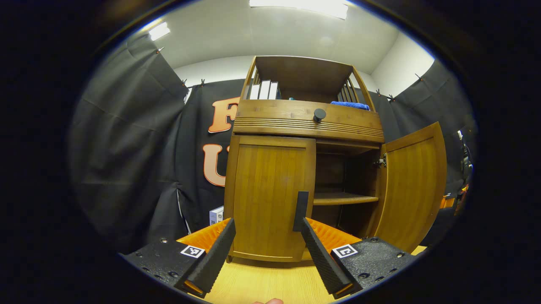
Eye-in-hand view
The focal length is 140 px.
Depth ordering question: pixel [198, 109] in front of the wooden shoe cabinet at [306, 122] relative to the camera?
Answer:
no
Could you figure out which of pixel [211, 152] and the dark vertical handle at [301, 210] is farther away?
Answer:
pixel [211, 152]
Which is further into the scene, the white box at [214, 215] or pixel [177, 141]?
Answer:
pixel [177, 141]
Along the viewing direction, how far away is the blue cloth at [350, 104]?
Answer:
444mm
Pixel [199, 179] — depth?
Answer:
901mm
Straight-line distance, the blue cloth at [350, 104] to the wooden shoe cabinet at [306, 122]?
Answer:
239mm
